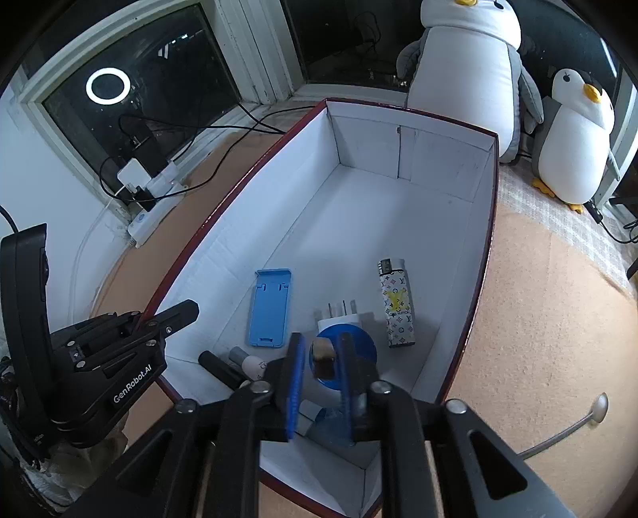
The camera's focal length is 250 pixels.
<question>In the real world, how wide is the patterned lighter? Report lengths in inches. Reply in plain English.</question>
<answer>Around 1.0 inches, I'd say.</answer>
<question>Quick one: the white plug or the wooden clothespin, which is farther out from the camera? Reply in plain English.</question>
<answer>The white plug is further.</answer>
<question>Distance of the patterned lighter from the lens? Report lengths in inches. Reply in plain English.</question>
<answer>About 8.0 inches.</answer>
<question>camera to the blue phone stand distance pls
Report lengths in inches. Reply in plain English.</question>
<answer>9.2 inches.</answer>
<question>If you measured straight from the blue phone stand located at (269, 309) to the patterned lighter located at (397, 305) with a ruler, what would you get? Report lengths in inches. Reply in plain English.</question>
<answer>4.7 inches</answer>
